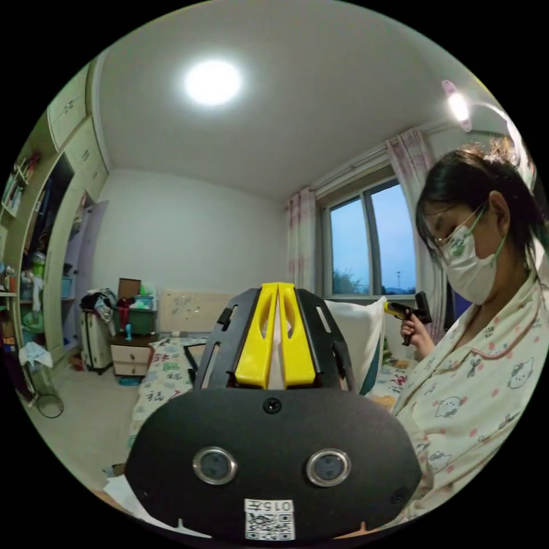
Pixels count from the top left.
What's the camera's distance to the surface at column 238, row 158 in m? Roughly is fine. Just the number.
2.5

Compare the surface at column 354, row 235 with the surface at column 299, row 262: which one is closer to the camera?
surface at column 354, row 235

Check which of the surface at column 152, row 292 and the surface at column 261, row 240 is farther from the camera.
surface at column 261, row 240

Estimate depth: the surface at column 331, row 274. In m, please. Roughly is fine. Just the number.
3.3

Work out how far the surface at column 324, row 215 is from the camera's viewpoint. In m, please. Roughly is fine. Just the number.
3.5

